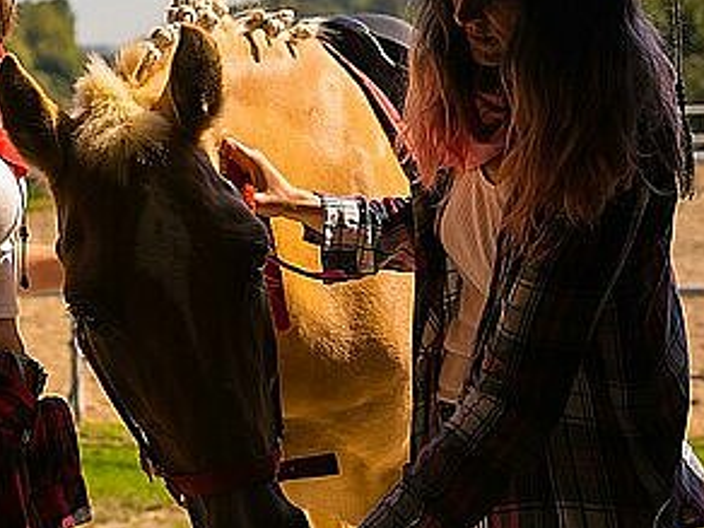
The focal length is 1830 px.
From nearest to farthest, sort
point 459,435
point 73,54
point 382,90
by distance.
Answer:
1. point 459,435
2. point 382,90
3. point 73,54

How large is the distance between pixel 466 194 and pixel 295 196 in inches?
10.9

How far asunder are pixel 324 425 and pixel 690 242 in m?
8.24

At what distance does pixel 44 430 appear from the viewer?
6.57 feet

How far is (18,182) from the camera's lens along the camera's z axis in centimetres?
198

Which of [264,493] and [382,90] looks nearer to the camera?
[264,493]

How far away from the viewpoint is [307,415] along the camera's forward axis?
2.64 m

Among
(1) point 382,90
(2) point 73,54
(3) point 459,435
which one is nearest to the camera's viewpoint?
(3) point 459,435

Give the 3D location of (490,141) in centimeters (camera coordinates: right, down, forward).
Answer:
(14, -12, 185)

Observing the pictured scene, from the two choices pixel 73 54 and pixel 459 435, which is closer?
pixel 459 435

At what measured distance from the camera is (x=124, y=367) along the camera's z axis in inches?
72.4

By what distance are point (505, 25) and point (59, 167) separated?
47 cm

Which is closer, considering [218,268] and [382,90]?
[218,268]

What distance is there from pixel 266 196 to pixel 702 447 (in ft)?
16.9

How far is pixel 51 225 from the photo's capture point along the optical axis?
921 cm

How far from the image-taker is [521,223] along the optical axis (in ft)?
5.68

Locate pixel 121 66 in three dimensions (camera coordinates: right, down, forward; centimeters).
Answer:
(-28, -24, 220)

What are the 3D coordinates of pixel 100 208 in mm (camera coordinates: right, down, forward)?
(-255, -56, 1847)

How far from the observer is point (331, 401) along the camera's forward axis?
2.62 metres

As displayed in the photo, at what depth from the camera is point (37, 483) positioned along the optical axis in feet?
6.60

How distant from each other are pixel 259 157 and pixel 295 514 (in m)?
0.48

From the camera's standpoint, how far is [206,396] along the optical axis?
1824 mm

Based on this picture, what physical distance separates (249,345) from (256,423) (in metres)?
0.08
